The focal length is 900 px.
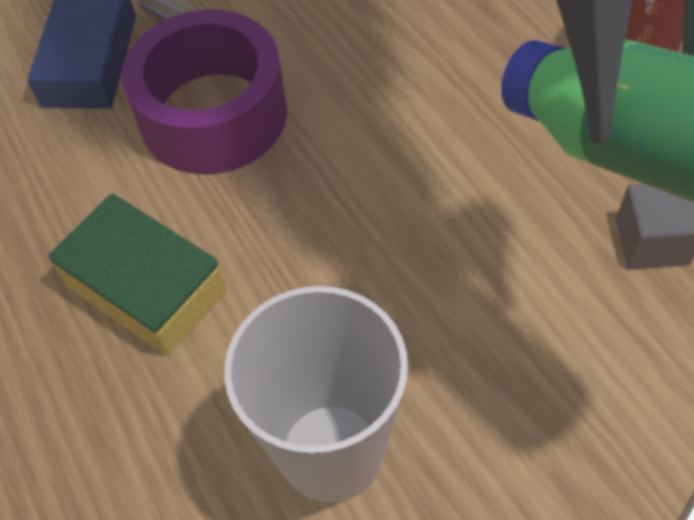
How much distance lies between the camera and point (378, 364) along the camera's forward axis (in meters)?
0.443

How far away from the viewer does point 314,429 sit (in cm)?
50.0

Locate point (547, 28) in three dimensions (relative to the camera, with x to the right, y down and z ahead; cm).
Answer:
(14.4, -16.6, 66.1)

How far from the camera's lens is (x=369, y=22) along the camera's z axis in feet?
2.208

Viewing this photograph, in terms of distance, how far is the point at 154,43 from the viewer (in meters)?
0.605

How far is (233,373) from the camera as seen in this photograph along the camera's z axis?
1.330 ft

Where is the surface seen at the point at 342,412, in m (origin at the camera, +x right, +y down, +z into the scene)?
(-0.003, 0.087, 0.505)

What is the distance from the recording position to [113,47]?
0.638 m

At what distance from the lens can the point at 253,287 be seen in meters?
0.556

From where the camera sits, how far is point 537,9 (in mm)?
671
